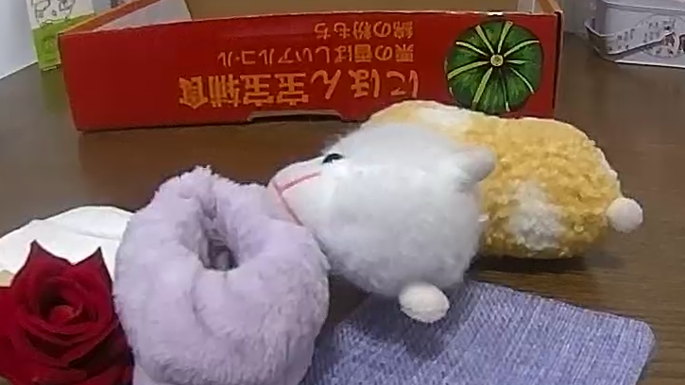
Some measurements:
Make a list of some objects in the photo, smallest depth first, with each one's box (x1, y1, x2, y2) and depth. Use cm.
1. white plush toy: [271, 123, 496, 322]; 19.1 cm
2. yellow plush toy: [371, 101, 642, 259]; 24.2 cm

